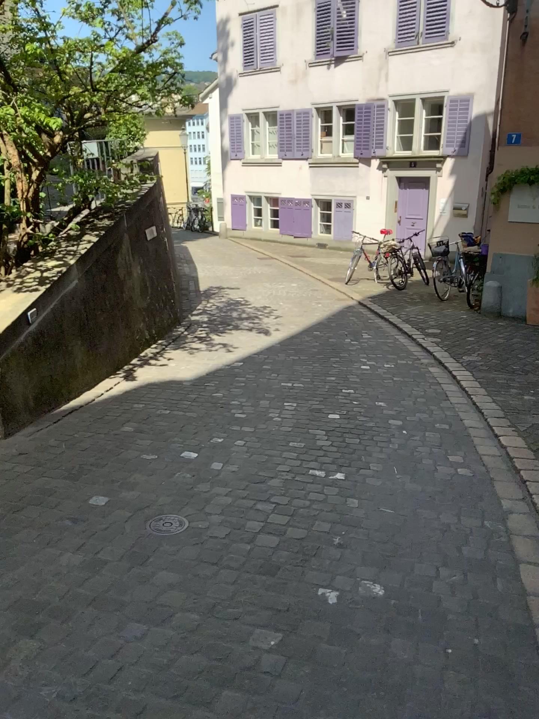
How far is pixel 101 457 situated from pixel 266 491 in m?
1.02

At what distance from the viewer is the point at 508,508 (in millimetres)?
3041

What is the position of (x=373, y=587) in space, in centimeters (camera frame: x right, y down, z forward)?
(40, 89, 231)

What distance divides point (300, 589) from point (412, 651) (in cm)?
48

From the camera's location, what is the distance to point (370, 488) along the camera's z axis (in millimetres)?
3217

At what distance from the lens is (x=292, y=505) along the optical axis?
2979mm

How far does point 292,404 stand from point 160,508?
192cm

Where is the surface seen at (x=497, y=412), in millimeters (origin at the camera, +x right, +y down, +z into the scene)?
(1744, 428, 4594)

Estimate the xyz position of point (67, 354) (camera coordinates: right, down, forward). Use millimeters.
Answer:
(-1529, -26, 4484)

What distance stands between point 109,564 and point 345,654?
1.00 m

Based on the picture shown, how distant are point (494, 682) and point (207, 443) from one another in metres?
2.25

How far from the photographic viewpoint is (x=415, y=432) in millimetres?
4133

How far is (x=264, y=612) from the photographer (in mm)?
2133

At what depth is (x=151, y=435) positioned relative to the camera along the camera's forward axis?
12.6 feet

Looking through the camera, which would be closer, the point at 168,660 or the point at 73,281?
the point at 168,660

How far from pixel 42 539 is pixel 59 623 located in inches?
23.2

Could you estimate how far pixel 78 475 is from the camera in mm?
3197

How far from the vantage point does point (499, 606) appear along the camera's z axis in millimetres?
2223

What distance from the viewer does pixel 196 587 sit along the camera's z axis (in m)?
2.26
